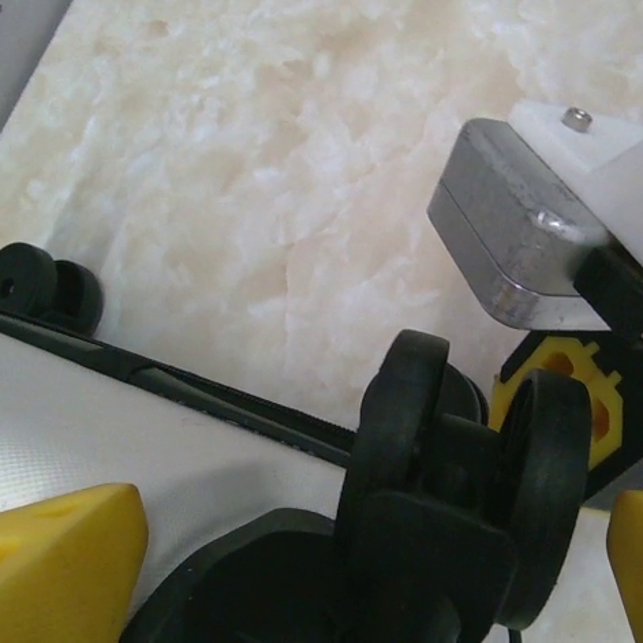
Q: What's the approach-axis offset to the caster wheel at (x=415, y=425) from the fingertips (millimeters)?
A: About 18 millimeters
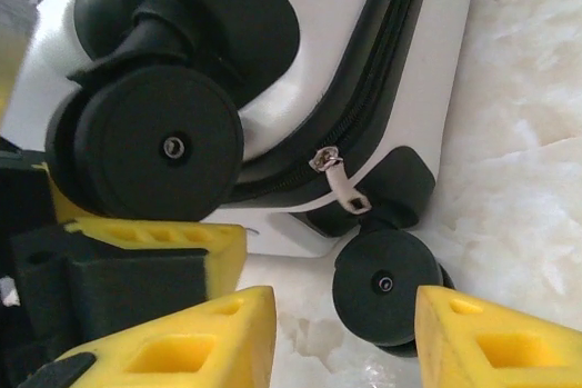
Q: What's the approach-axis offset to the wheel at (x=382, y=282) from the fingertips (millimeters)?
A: About 93 millimeters
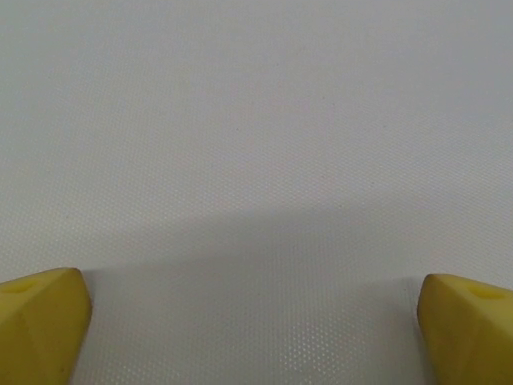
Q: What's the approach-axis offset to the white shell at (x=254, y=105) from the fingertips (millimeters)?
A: About 52 millimeters
